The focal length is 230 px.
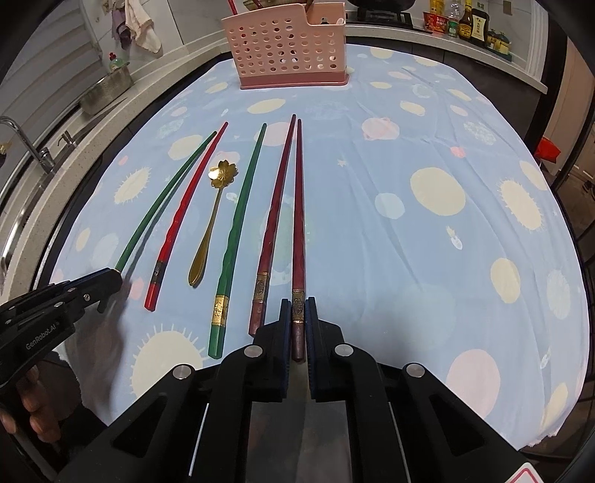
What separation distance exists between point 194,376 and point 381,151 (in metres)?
0.215

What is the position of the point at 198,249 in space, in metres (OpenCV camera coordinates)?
(-0.077, 0.000, 0.164)

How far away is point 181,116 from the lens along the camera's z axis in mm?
301

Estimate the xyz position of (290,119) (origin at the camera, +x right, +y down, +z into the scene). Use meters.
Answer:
(-0.010, -0.151, 0.237)

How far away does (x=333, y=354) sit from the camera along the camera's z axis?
7.5 cm

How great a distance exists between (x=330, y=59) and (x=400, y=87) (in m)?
0.115

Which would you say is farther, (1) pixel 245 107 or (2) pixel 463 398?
(1) pixel 245 107

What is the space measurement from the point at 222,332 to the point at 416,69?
0.546m

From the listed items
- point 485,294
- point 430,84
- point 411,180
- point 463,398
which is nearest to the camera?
point 463,398

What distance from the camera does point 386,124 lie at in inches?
8.34

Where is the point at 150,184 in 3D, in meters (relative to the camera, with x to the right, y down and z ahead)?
(-0.174, -0.076, 0.221)

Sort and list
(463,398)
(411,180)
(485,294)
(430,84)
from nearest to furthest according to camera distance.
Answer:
(463,398), (485,294), (411,180), (430,84)

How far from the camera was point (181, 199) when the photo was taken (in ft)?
0.642

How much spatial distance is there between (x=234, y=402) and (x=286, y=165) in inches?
7.27

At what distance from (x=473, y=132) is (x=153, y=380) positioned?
0.406 meters

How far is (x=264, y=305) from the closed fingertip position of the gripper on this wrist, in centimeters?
2.3

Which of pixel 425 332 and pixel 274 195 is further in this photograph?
pixel 274 195

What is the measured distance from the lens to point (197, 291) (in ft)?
0.479

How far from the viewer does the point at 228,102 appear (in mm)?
295

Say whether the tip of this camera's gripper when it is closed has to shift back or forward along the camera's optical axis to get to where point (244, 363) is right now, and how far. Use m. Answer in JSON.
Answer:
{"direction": "back", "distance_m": 0.060}

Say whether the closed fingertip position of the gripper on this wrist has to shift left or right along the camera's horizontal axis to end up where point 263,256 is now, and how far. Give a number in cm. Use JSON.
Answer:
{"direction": "left", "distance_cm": 2.5}

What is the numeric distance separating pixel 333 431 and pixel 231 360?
0.075 metres

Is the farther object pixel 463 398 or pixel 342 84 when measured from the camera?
pixel 342 84

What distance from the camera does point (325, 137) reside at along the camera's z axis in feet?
0.686

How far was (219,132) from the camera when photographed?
0.246 m

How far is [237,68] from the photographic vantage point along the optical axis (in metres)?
0.290

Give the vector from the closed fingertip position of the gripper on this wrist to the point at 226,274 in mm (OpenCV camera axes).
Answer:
(-49, -20, 18)
